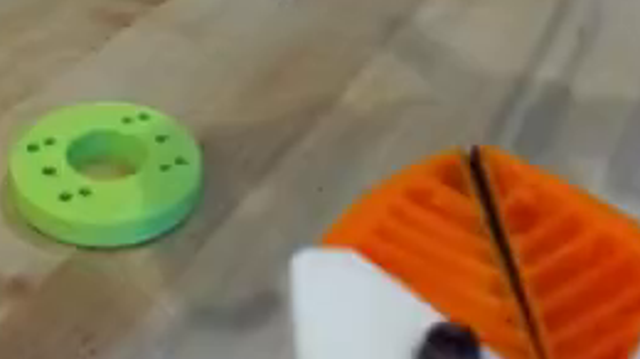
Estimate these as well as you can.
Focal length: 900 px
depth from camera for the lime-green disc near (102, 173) Roughly 422 mm from the viewpoint.
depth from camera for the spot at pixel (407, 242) Roughly 142 mm from the viewpoint.
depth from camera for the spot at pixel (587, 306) Roughly 134 mm from the viewpoint.
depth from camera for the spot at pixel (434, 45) Roughly 563 mm from the viewpoint.
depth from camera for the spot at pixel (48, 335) Roughly 350 mm from the viewpoint.
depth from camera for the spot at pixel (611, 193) Roughly 472 mm from the viewpoint.
